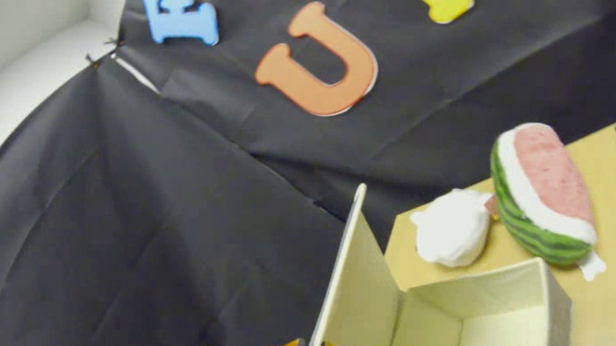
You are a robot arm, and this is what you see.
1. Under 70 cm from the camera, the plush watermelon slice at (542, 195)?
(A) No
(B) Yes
B
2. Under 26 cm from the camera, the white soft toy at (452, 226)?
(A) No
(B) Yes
A
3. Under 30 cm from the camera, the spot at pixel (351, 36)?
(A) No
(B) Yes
A
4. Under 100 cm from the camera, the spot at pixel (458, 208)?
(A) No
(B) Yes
B
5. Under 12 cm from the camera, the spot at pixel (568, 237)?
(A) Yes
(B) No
B
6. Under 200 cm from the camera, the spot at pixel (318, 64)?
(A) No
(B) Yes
B
